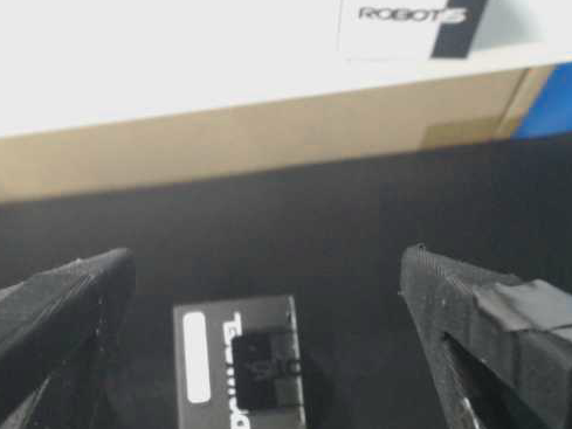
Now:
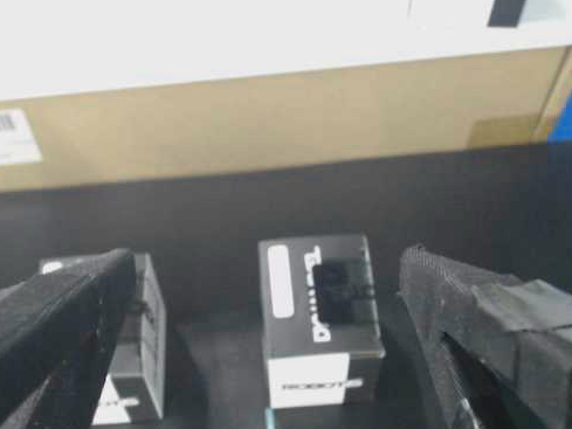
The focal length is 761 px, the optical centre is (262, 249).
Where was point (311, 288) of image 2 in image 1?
[230, 365]
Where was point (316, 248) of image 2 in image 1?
[236, 315]
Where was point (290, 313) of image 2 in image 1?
[206, 396]
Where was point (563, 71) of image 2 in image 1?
[526, 79]
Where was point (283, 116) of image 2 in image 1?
[207, 134]
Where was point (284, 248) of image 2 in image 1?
[200, 315]
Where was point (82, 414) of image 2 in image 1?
on the gripper
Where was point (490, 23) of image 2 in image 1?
[433, 56]
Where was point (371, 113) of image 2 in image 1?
[308, 127]
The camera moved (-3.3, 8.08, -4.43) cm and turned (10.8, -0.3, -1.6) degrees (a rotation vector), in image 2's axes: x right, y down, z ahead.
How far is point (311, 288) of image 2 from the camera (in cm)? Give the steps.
Same point in image 1: (230, 365)
Lens distortion: small
Corrected for the turn = (230, 365) rotated by (-10.8, 0.3, 1.6) degrees = (227, 517)
Disparity in y = 517 - 288 = 229 px
Pixels from centre = 517 - 249 = 268 px
Depth = (focal length * move down - pixels from centre * move ahead) / disparity = (761 * 8.08 - 268 * (-4.43)) / 229 = (6148.88 - (-1187.24)) / 229 = 7336.12 / 229 = 32.0 cm
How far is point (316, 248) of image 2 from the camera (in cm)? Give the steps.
Same point in image 1: (236, 315)
Lens distortion: small
Corrected for the turn = (236, 315) rotated by (-10.8, 0.3, 1.6) degrees = (235, 463)
Disparity in y = 463 - 248 = 215 px
Pixels from centre = 463 - 249 = 214 px
Depth = (focal length * move down - pixels from centre * move ahead) / disparity = (761 * 8.08 - 214 * (-4.43)) / 215 = (6148.88 - (-948.02)) / 215 = 7096.9 / 215 = 33.0 cm
